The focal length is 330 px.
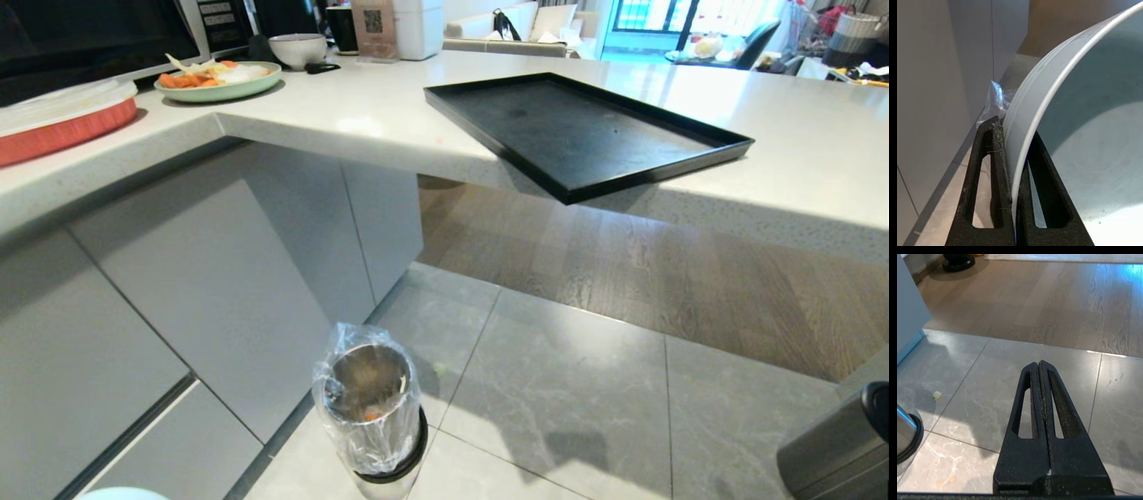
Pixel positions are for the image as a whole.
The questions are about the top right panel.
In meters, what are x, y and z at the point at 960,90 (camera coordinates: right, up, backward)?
(-0.145, 0.079, -0.784)

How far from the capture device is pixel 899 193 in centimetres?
60.8

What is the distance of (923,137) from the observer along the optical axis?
0.656m

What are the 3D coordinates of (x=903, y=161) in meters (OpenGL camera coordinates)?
(-0.224, -0.074, -0.599)

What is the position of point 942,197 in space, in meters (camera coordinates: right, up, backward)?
(-0.221, -0.210, -0.890)

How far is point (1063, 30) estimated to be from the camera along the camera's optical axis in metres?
1.469

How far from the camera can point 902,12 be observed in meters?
0.495

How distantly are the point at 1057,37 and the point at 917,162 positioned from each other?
3.127 feet

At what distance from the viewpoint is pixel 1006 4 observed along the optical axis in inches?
37.16

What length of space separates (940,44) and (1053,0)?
1.157 meters

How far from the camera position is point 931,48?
0.605 m

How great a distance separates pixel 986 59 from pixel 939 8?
30.5 centimetres

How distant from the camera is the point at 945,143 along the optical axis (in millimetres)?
772

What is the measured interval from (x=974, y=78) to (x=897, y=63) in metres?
0.351

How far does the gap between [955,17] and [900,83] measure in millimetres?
214

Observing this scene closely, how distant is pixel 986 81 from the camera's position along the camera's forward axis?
0.952 meters

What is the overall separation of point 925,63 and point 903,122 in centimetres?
11.8

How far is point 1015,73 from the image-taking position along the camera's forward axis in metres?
1.236
